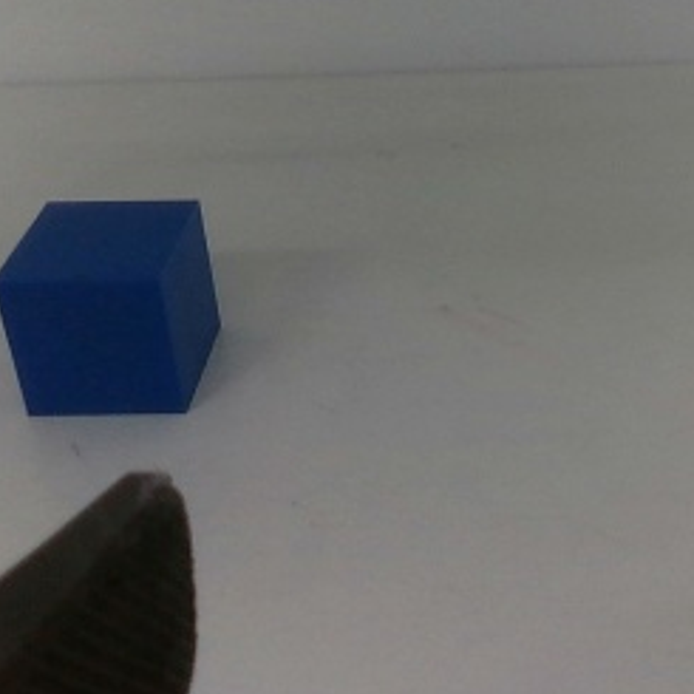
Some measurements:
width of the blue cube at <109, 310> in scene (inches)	2.8
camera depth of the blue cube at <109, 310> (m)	0.391
